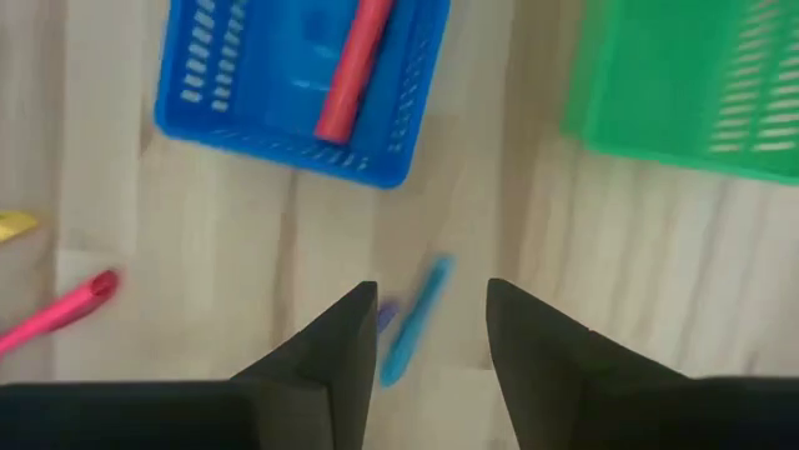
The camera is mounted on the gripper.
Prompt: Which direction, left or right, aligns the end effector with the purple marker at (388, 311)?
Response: left

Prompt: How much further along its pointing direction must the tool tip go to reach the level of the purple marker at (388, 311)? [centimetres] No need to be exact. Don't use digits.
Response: twelve centimetres

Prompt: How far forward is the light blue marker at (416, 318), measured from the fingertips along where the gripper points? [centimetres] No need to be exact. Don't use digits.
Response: twelve centimetres

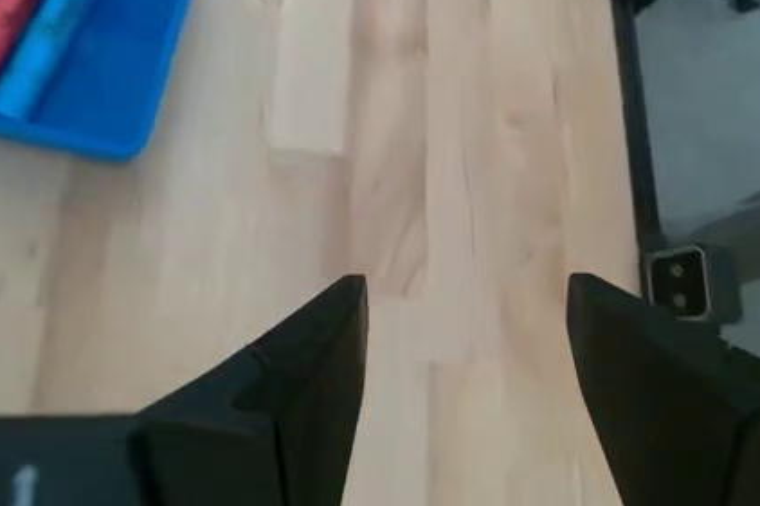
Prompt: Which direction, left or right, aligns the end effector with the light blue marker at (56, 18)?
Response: left

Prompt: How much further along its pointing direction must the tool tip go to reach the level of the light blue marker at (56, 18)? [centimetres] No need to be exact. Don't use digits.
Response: twenty centimetres

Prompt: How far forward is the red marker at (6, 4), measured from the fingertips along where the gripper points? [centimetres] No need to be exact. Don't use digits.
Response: twenty centimetres

